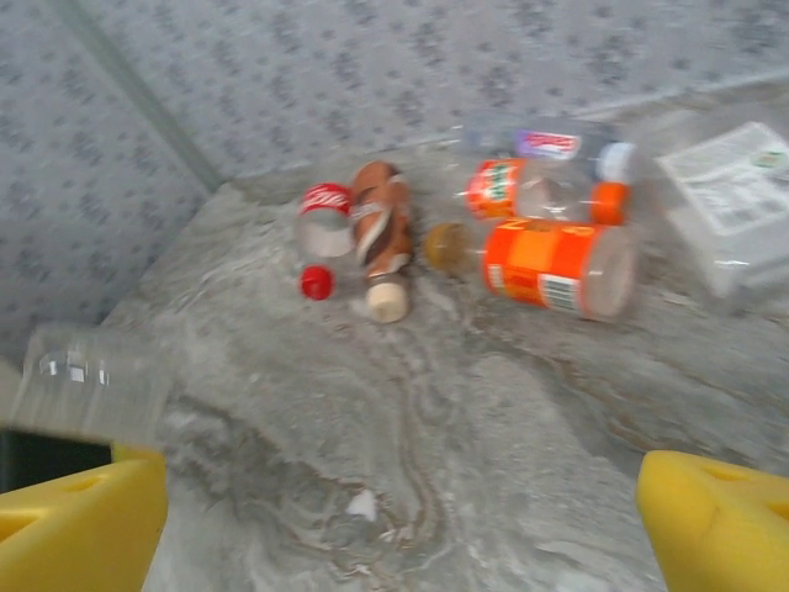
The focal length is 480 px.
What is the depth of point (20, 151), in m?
0.64
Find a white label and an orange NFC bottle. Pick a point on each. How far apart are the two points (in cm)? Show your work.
White label: at (560, 290), depth ~ 28.6 cm
Orange NFC bottle: at (571, 268), depth ~ 27.8 cm
Difference in the image plane ~ 1.3 cm
Depth difference = 28.6 - 27.8 = 0.8 cm
Distance = sqrt(difference in the image plane**2 + depth difference**2) = sqrt(1.3**2 + 0.8**2) = 1.5 cm
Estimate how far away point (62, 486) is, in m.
0.08
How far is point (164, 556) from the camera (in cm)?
34.2
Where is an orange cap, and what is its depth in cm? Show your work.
Position in the image: (609, 196)
Opposite edges: (592, 201), (625, 205)
Span in pixels = sqrt((625 - 592)**2 + (205 - 201)**2) = 33 px
Actual span ~ 2.2 cm
Distance = focal length * actual span / span in pixels = 480 * 2.2 / 33 = 32.0 cm
